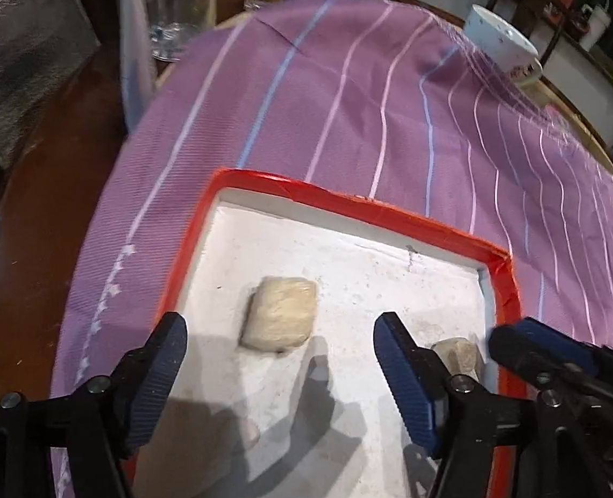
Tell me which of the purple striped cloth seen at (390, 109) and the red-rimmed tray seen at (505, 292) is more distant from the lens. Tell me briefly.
the purple striped cloth
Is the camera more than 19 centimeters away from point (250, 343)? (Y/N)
N
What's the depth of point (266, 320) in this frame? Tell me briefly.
Roughly 14.1 centimeters.
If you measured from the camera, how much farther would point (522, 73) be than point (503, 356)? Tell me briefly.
Close to 17.7 centimeters.
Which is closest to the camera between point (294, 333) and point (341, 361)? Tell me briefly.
It's point (294, 333).
